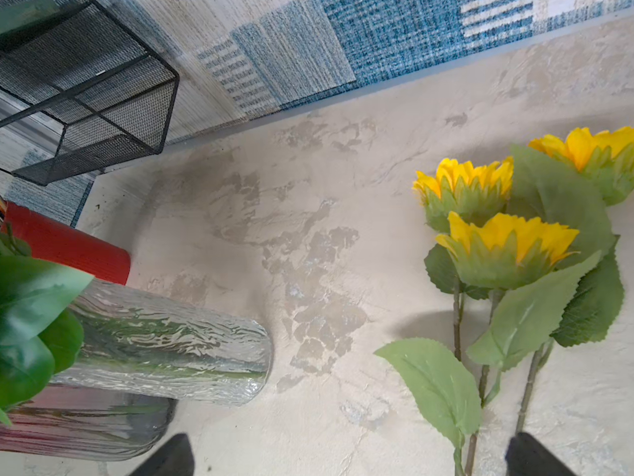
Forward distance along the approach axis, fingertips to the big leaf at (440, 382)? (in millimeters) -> 122
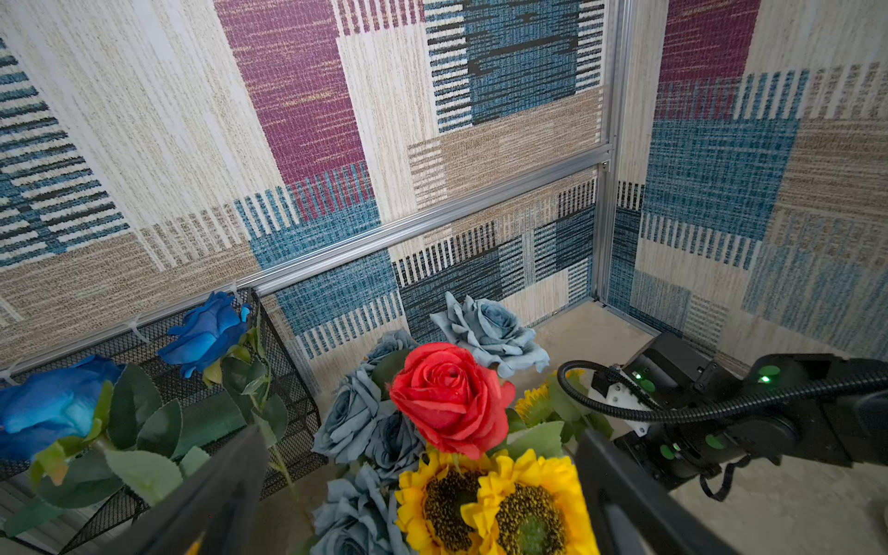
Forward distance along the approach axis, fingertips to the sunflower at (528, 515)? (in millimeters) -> 46
